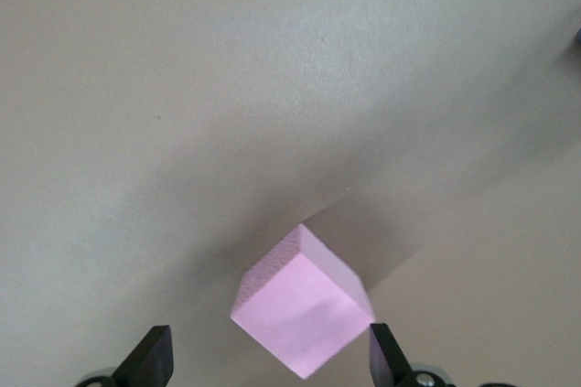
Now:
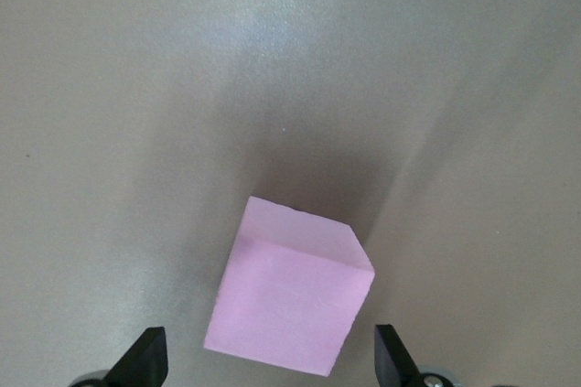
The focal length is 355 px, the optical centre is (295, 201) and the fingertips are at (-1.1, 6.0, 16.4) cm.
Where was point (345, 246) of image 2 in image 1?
[357, 291]
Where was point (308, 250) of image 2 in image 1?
[337, 283]
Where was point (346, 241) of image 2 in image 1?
[357, 288]
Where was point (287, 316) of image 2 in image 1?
[301, 322]
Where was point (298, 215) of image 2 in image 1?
[331, 254]
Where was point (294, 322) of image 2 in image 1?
[303, 329]
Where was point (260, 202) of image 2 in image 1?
[308, 232]
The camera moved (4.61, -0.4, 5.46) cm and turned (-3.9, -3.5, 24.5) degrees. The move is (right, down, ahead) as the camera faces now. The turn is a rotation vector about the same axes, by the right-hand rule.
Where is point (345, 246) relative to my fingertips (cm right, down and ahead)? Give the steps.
In image 1: (357, 291)
Lens distortion: small
Corrected for the turn = (357, 291) rotated by (3.9, 3.5, -24.5) degrees = (405, 229)
Disparity in x = 405 - 345 = 60 px
Pixels from centre = 405 - 295 = 110 px
Depth = (focal length * move right - pixels from centre * move ahead) / disparity = (355 * 4.61 - 110 * 5.46) / 60 = (1636.55 - 600.6) / 60 = 1035.95 / 60 = 17.3 cm
Right of the camera = (x - centre x) * depth / focal length = (345 - 295) * 17.3 / 355 = 2.4 cm
Down from the camera = (y - centre y) * depth / focal length = (246 - 201) * 17.3 / 355 = 2.2 cm
Offset = (right, down, depth) - fingertips = (2.4, 2.2, 17.3) - (-1.1, 6.0, 16.4) = (3.5, -3.8, 0.9) cm
Between the fingers? no
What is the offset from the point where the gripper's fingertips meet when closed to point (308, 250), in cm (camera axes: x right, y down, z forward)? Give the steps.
In image 1: (337, 283)
Lens distortion: small
Corrected for the turn = (337, 283) rotated by (3.9, 3.5, -24.5) degrees = (383, 230)
Disparity in x = 383 - 308 = 75 px
Pixels from centre = 383 - 295 = 88 px
Depth = (focal length * move right - pixels from centre * move ahead) / disparity = (355 * 4.61 - 88 * 5.46) / 75 = (1636.55 - 480.48) / 75 = 1156.07 / 75 = 15.4 cm
Right of the camera = (x - centre x) * depth / focal length = (308 - 295) * 15.4 / 355 = 0.6 cm
Down from the camera = (y - centre y) * depth / focal length = (250 - 201) * 15.4 / 355 = 2.1 cm
Offset = (right, down, depth) - fingertips = (0.6, 2.1, 15.4) - (-1.1, 6.0, 16.4) = (1.7, -3.9, -1.0) cm
Between the fingers? no
